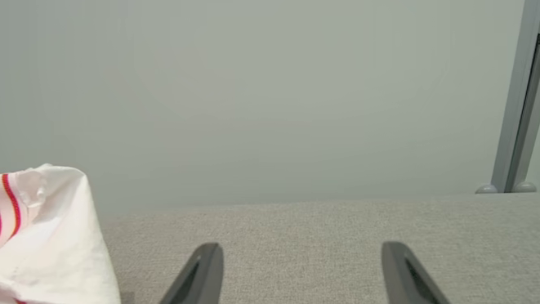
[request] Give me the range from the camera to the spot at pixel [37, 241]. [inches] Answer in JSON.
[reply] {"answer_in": 9.1}
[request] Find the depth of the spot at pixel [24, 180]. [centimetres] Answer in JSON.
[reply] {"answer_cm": 25.8}
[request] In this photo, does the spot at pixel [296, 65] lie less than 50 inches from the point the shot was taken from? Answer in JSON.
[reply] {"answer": true}
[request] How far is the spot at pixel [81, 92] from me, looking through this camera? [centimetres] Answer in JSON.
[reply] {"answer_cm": 70.3}
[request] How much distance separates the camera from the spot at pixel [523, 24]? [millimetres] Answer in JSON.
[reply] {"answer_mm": 593}
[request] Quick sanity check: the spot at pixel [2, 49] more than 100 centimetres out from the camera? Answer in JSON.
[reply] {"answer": false}
